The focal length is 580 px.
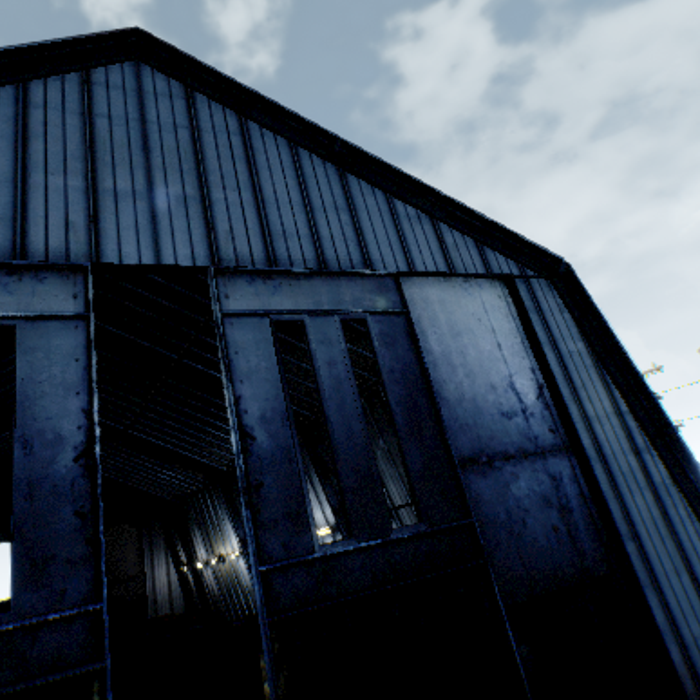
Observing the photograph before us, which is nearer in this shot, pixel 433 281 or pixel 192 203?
pixel 192 203

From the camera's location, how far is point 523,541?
12.9 meters

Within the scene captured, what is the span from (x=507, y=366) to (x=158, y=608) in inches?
1859

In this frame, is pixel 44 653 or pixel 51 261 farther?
pixel 51 261

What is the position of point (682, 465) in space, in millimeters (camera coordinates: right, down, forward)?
(8272, 2716, 16218)

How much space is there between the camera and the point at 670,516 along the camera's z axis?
15.4m

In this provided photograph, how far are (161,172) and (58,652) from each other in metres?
8.59

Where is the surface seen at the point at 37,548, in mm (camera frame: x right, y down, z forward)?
(-4436, 2762, 8293)

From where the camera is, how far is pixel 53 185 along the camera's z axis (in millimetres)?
10365

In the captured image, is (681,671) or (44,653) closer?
(44,653)

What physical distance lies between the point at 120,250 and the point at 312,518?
603 cm

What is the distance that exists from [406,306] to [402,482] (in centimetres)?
1358

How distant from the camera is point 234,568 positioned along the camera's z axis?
43.3 meters

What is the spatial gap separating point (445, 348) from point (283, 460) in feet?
16.7

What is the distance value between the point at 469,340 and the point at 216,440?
24.5m

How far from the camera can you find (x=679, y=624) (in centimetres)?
1418

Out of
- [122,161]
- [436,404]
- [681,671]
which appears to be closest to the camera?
[122,161]

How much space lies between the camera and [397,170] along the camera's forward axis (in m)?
15.0

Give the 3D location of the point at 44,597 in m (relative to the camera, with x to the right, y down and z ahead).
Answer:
(-4.22, 3.34, 8.17)

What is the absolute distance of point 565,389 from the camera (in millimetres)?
15356

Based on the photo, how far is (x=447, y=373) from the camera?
13.6 m

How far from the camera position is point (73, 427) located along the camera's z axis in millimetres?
9038

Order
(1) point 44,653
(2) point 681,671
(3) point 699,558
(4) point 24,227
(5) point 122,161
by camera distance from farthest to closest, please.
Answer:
(3) point 699,558
(2) point 681,671
(5) point 122,161
(4) point 24,227
(1) point 44,653
